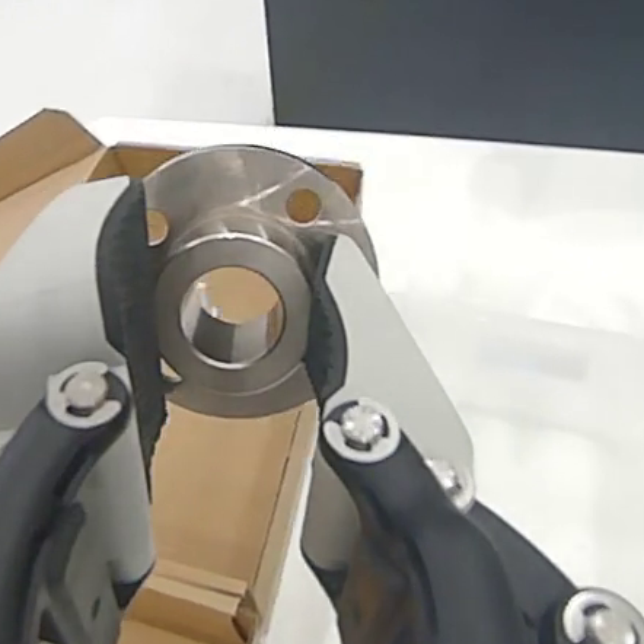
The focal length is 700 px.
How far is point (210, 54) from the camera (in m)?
2.05
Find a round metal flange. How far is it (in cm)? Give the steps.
Position in the image: (262, 213)
Opposite edges: (252, 147), (275, 411)
Span in the image = √((275 - 252)² + (411 - 147)²) = 265 px
True span ≈ 5.2 cm
Depth = focal length · true span / span in the image = 700 · 5.2 / 265 = 13.7 cm
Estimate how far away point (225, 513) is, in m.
0.43
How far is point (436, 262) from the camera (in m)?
0.54
